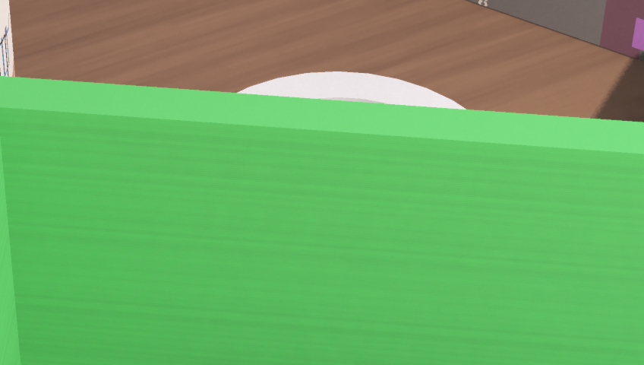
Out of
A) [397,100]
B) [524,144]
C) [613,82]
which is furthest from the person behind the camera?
[613,82]

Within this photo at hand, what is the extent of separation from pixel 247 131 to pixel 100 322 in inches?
2.84

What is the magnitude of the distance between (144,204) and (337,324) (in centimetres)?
5.5

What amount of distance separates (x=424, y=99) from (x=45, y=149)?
16.4 centimetres

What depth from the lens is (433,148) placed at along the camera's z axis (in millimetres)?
500

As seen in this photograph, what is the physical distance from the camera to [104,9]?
0.706 metres

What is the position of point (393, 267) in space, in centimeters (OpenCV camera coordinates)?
(1.6, 1.9, 52.6)

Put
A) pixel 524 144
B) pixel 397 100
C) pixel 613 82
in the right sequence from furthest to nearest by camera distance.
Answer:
pixel 613 82 > pixel 397 100 > pixel 524 144

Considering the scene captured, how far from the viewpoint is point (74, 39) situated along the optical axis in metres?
0.696

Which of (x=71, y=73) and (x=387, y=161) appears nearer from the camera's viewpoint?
(x=387, y=161)

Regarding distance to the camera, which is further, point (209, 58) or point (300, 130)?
point (209, 58)

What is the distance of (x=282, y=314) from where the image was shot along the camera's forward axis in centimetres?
54.0

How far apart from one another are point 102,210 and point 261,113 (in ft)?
0.148

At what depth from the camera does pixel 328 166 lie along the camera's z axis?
19.92 inches

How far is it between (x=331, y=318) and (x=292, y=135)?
0.057 m

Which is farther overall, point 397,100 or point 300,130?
point 397,100

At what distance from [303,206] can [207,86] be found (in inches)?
6.86

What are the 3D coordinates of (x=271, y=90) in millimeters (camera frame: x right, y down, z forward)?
(-14, -25, 648)

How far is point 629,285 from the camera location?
525mm

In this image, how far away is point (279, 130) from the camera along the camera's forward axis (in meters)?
0.499

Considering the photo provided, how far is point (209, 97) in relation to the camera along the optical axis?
0.505 meters

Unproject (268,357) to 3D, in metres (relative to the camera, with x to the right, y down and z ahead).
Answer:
(-0.012, 0.040, 0.551)

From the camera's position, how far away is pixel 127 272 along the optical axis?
53.4 cm
